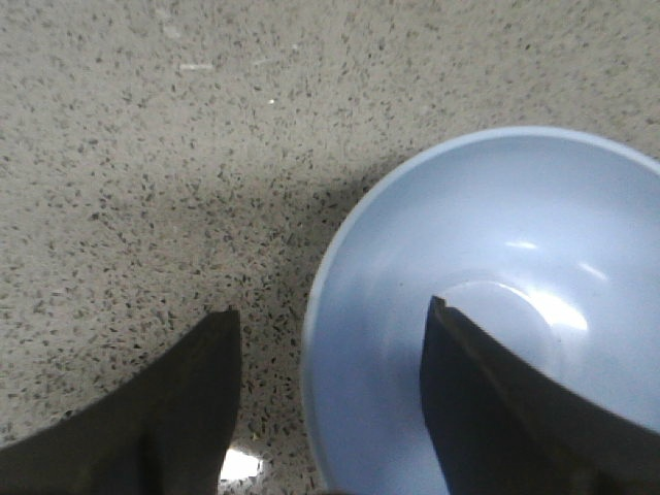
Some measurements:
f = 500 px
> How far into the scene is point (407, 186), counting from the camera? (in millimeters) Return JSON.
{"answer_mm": 149}
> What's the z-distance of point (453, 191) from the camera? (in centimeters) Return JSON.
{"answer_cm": 16.6}
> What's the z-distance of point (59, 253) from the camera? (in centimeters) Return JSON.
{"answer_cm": 18.7}
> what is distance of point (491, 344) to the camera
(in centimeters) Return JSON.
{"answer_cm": 9.6}
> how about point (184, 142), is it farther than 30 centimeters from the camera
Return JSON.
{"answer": false}
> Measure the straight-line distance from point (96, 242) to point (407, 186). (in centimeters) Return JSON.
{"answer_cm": 11.8}
